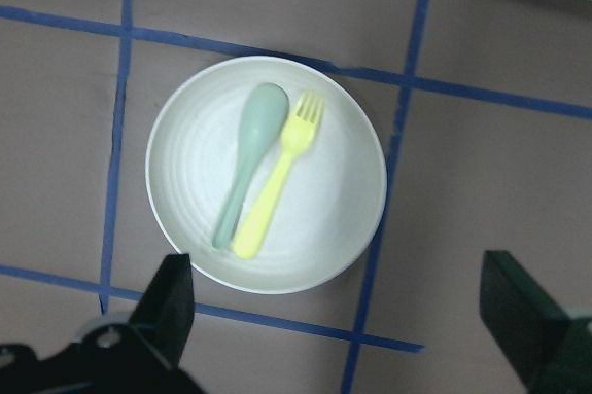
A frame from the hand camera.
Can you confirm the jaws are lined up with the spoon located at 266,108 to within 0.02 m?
No.
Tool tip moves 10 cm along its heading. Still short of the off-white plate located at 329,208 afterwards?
Yes.
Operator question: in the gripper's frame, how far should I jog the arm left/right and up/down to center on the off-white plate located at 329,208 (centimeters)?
It's 0.8 cm right and 7.1 cm down.
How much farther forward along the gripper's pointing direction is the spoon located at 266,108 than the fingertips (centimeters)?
Around 24.2 cm forward.
